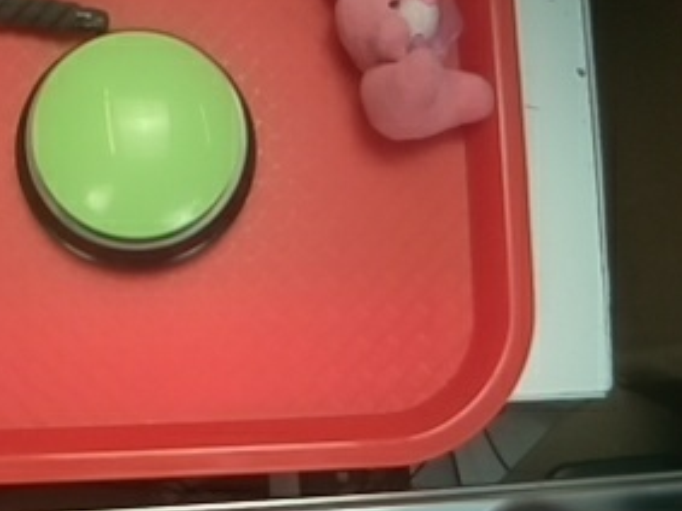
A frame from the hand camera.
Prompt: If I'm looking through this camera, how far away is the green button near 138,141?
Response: 28.0 centimeters.

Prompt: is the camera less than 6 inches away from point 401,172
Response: No.

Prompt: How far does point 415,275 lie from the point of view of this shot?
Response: 32.9 centimeters.

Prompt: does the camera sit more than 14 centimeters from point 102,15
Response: Yes.

